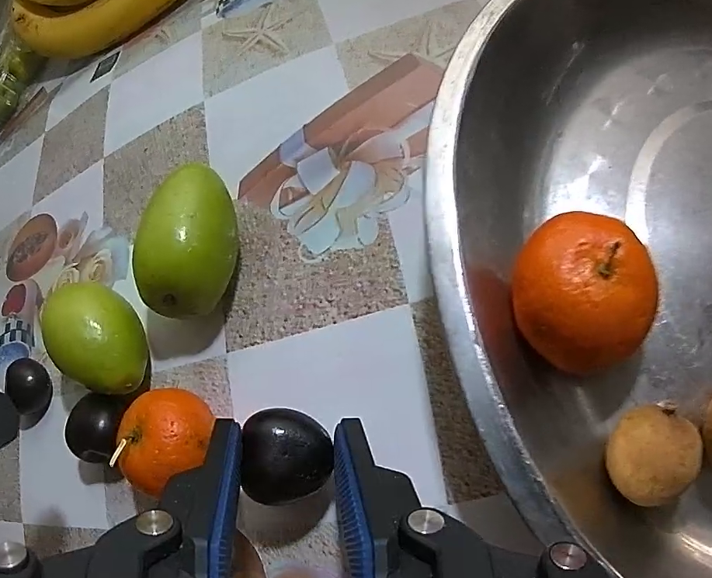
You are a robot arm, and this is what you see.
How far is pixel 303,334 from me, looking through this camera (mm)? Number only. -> 154
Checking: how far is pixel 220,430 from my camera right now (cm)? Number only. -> 11.1
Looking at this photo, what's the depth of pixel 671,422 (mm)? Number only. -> 93
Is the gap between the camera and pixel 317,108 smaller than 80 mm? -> No.
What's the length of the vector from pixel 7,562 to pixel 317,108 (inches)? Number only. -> 7.0
